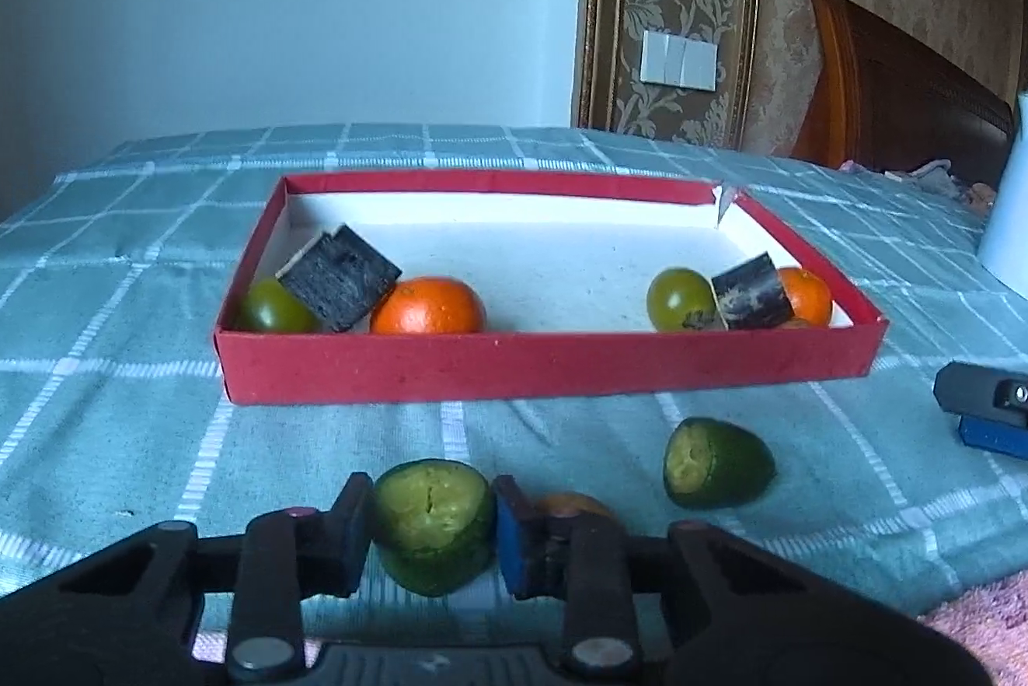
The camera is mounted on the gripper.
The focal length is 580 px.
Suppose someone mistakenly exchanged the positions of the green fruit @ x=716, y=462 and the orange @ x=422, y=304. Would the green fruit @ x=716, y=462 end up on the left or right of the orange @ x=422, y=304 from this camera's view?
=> left
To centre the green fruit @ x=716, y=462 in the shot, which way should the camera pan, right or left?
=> right
